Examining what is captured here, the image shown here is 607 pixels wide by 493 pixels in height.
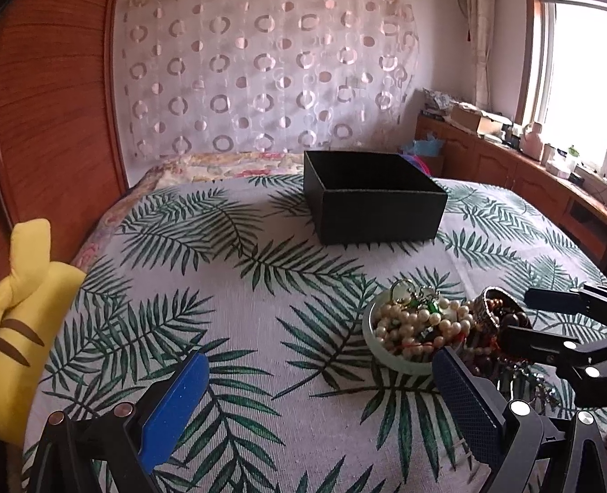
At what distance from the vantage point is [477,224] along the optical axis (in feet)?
1.033

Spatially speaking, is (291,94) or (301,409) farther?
(291,94)

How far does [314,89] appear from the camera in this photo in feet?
6.063

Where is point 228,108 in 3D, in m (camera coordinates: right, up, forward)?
(-0.568, 1.038, 1.831)

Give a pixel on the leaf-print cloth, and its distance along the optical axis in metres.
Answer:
[249,353], 0.166 metres

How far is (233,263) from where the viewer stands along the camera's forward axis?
9.43 inches

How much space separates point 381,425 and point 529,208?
0.492m

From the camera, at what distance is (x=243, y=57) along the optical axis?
5.335ft

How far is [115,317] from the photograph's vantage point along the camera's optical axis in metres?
0.183

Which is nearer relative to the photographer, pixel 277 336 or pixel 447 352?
pixel 447 352

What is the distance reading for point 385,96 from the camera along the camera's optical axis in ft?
6.255

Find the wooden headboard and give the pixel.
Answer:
(43, 103)

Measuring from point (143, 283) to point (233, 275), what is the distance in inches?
3.40

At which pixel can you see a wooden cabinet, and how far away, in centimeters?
(522, 169), 110.6 centimeters

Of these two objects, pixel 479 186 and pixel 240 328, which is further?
pixel 479 186

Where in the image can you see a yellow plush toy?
[20, 326]

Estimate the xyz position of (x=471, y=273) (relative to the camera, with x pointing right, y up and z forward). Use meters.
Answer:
(0.164, -0.023, 0.233)

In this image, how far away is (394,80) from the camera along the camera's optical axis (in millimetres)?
1834

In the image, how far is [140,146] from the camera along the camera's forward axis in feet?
6.002

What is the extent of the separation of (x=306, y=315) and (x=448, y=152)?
2.001 meters

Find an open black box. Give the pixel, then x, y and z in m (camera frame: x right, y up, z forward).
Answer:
[374,197], at (0.062, 0.044, 0.235)

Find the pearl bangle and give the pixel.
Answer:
[411,326]

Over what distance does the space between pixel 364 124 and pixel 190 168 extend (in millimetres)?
1440
